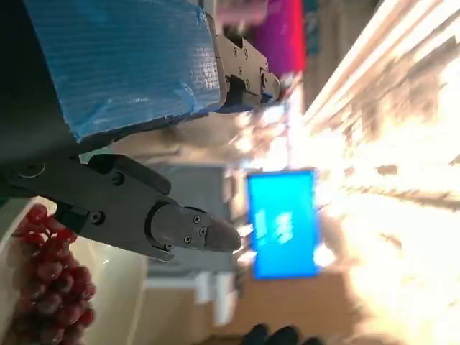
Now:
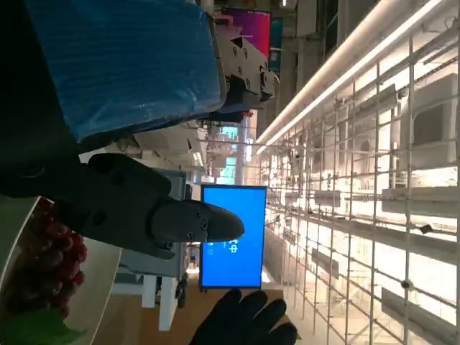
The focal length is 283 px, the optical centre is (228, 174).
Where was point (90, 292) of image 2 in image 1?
[114, 314]
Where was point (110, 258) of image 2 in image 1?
[133, 275]
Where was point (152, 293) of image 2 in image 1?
[206, 289]
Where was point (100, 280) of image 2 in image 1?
[124, 300]
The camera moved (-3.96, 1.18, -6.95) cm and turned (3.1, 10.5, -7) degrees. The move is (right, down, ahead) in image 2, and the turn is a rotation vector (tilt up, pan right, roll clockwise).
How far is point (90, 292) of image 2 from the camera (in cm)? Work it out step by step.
Same point in image 1: (114, 314)
Lens distortion: small
With the camera's turn undone = (114, 314) rotated by (-3.1, -10.5, 7) degrees = (23, 329)
Parallax in x = 23 - 90 = -67 px
Pixels from centre = 23 - 228 = -205 px
Depth = (focal length * move right - pixels from centre * move ahead) / parallax = (283 * (-3.96) - (-205) * (-6.95)) / (-67) = (-1120.68 - 1424.75) / (-67) = -2545.43 / (-67) = 38.0 cm
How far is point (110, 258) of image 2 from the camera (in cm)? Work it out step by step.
Same point in image 1: (133, 275)
Lens distortion: small
With the camera's turn undone = (133, 275) rotated by (-3.1, -10.5, 7) degrees = (54, 285)
Parallax in x = 54 - 110 = -56 px
Pixels from centre = 54 - 228 = -174 px
Depth = (focal length * move right - pixels from centre * move ahead) / parallax = (283 * (-3.96) - (-174) * (-6.95)) / (-56) = (-1120.68 - 1209.3) / (-56) = -2329.98 / (-56) = 41.6 cm
